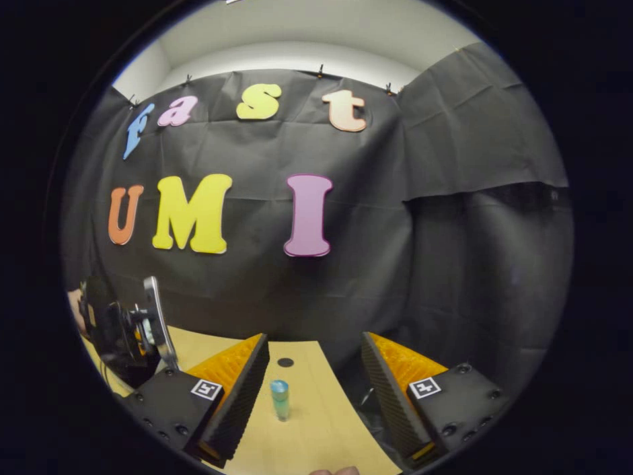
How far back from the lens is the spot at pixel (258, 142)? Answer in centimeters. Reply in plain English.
The camera is separated from the spot at pixel (258, 142) by 79.3 cm.
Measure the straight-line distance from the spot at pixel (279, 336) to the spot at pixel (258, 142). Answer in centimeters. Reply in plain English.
The Euclidean distance from the spot at pixel (279, 336) to the spot at pixel (258, 142) measures 86.5 cm.
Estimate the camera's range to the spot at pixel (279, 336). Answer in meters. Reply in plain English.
Seen from the camera, the spot at pixel (279, 336) lies at a depth of 0.767 m.
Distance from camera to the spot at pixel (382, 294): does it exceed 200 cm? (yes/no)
No.
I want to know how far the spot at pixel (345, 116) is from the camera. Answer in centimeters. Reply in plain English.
In this image, the depth of the spot at pixel (345, 116) is roughly 87.0 cm.
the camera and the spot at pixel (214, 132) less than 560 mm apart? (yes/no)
No.
